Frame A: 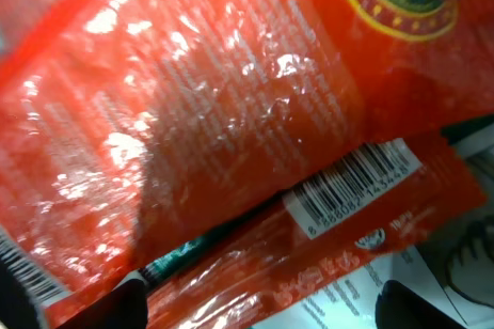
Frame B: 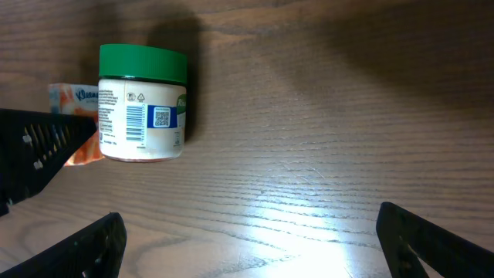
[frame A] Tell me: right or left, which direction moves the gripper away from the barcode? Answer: left
